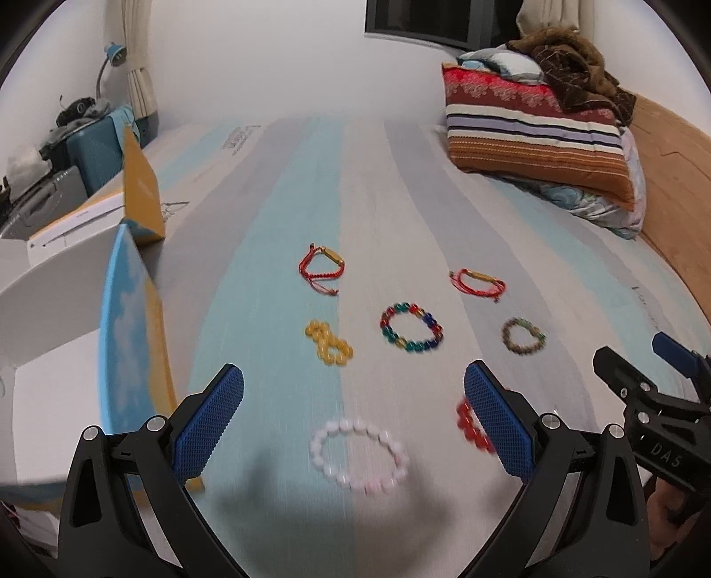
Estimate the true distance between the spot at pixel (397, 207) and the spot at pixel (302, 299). 11.4 inches
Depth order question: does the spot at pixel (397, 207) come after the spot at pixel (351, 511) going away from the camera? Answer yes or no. yes
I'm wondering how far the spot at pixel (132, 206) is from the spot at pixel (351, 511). 14.2 inches
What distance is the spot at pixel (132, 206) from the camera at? 8.5 inches
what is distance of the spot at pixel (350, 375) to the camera 9.4 inches
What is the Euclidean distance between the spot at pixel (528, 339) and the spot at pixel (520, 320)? 1.1 inches
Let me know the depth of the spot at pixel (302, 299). 11.9 inches
